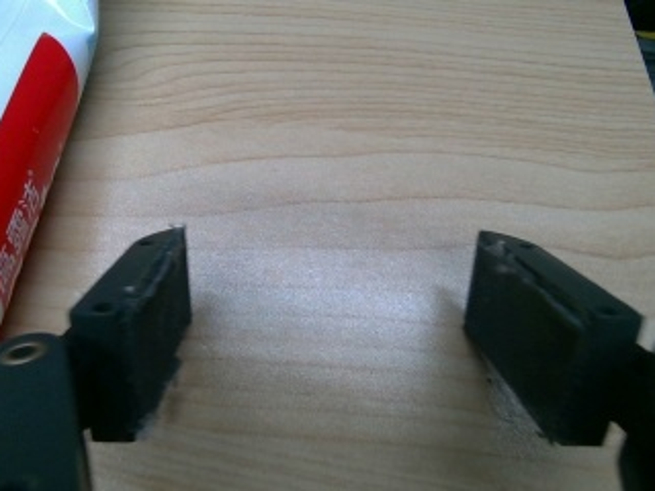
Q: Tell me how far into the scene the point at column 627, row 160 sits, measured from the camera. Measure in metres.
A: Somewhere near 0.138 meters.
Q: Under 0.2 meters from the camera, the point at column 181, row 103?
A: Yes.
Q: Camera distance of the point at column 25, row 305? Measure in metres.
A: Its depth is about 0.103 meters.
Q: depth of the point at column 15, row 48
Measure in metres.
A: Looks like 0.104 meters.
